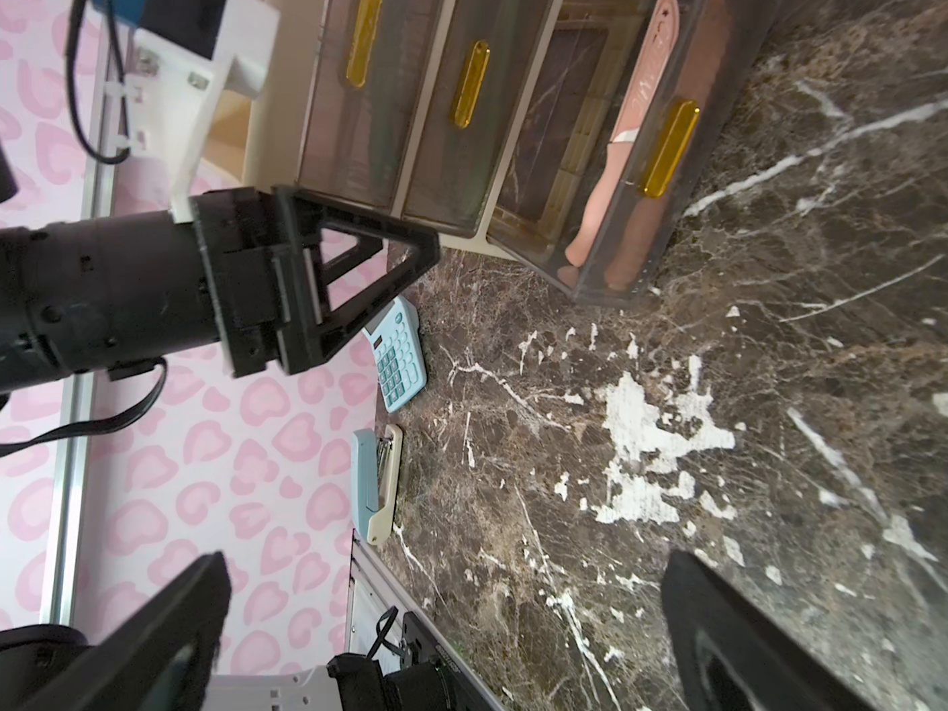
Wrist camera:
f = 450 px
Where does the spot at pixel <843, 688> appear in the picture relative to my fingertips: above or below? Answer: below
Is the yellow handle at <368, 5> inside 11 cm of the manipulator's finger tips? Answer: no
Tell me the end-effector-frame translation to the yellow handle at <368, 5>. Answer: left: 4.3 cm, then up: 12.4 cm, then forward: 23.6 cm
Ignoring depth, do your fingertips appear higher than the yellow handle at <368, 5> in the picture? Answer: no
